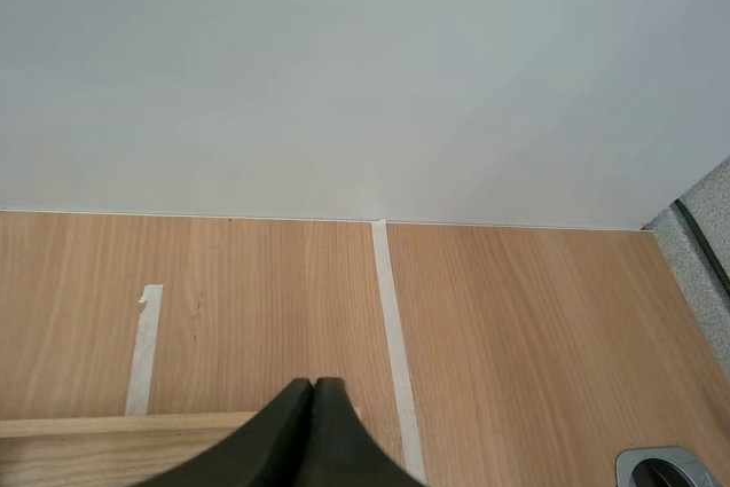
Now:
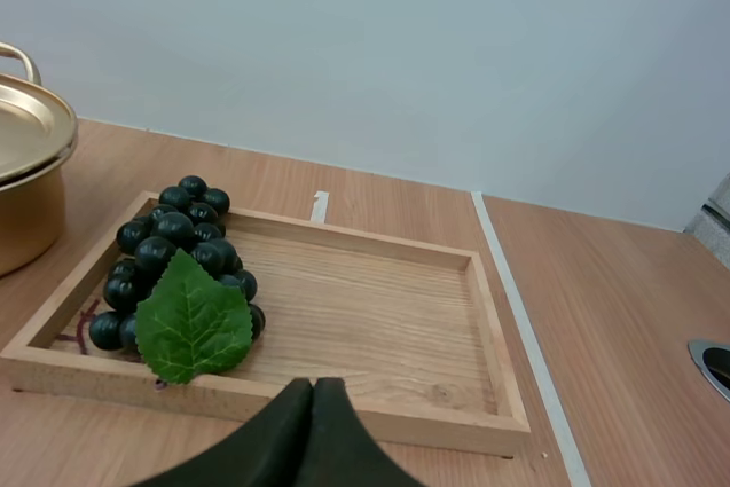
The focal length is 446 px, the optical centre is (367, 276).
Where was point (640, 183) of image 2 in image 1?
[593, 192]
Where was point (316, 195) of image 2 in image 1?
[144, 296]
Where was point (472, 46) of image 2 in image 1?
[337, 58]
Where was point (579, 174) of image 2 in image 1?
[515, 190]
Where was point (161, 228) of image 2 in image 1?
out of view
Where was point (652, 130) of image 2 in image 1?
[616, 137]
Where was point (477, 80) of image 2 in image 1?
[355, 102]
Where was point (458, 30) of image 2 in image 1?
[308, 37]
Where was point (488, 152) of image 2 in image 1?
[388, 180]
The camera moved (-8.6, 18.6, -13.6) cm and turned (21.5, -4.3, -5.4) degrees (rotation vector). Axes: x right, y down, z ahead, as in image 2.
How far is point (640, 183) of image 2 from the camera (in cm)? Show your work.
In image 1: (593, 192)
Lens distortion: small
Corrected for the turn = (593, 192) rotated by (-21.5, 4.3, 5.4) degrees = (639, 386)
Disparity in y = 386 − 183 = 203 px
Pixels from centre = 386 − 276 = 110 px
Depth = (focal length × move down − pixels from centre × move ahead) ÷ disparity = (446 × 18.6 − 110 × (-13.6)) ÷ 203 = (8295.6 − (-1496)) ÷ 203 = 9791.6 ÷ 203 = 48.2 cm
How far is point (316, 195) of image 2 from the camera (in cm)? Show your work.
In image 1: (144, 296)
Lens distortion: small
Corrected for the turn = (144, 296) rotated by (-21.5, 4.3, 5.4) degrees = (159, 449)
Disparity in y = 449 − 195 = 254 px
Pixels from centre = 449 − 276 = 173 px
Depth = (focal length × move down − pixels from centre × move ahead) ÷ disparity = (446 × 18.6 − 173 × (-13.6)) ÷ 254 = (8295.6 − (-2352.8)) ÷ 254 = 10648.4 ÷ 254 = 41.9 cm
